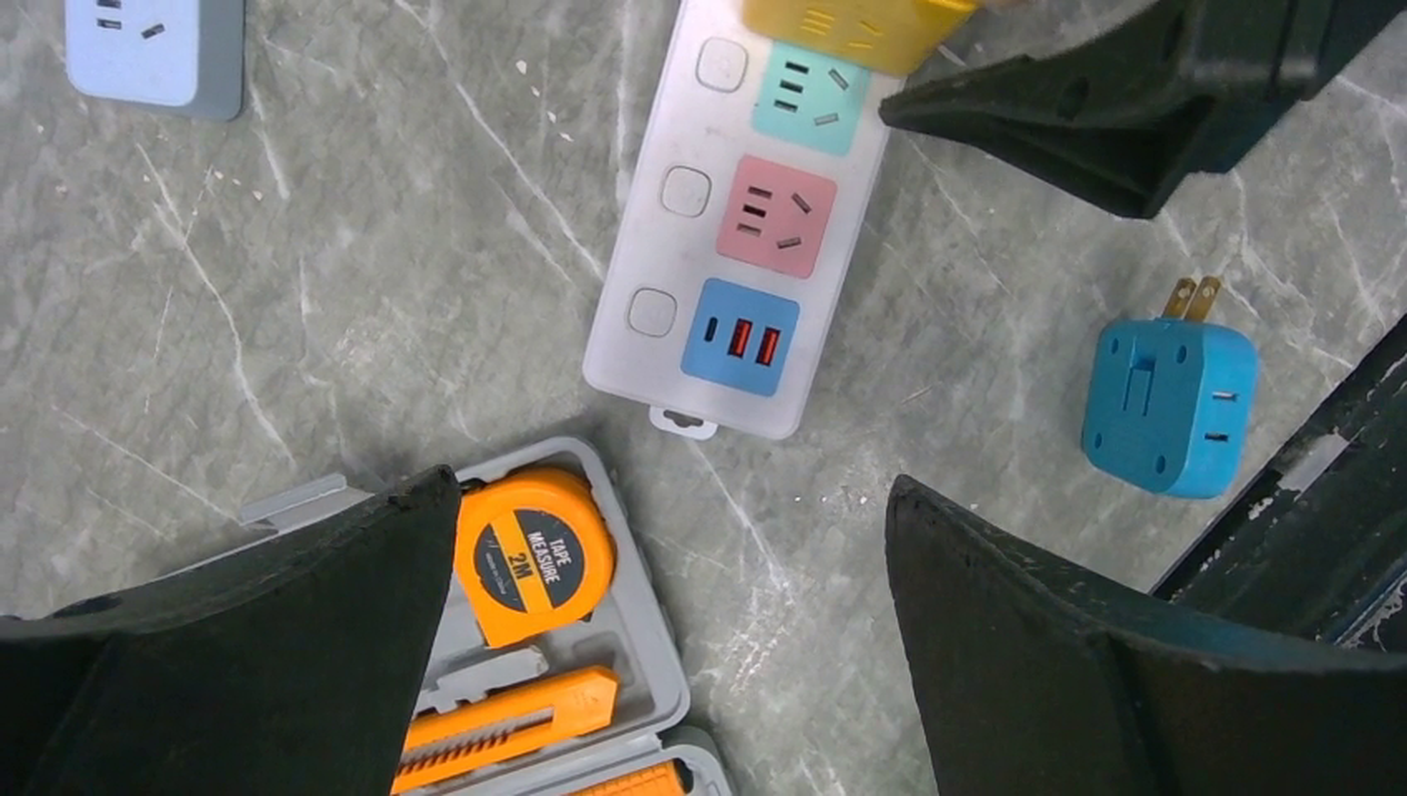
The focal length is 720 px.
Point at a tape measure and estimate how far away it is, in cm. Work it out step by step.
Location: (535, 551)
Opposite edges: (502, 479), (562, 625)
Span in pixels = √((562 − 502)² + (625 − 479)²) = 158 px
Physical span ≈ 5.9 cm
Depth = focal length × physical span ÷ span in pixels = 720 × 5.9 ÷ 158 = 26.9 cm
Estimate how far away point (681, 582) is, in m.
0.290
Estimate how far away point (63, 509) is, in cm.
28.7
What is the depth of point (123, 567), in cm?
29.0
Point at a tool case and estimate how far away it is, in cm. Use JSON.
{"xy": [618, 639], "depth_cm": 28.2}
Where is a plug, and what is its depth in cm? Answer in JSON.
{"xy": [1175, 364], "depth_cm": 22.7}
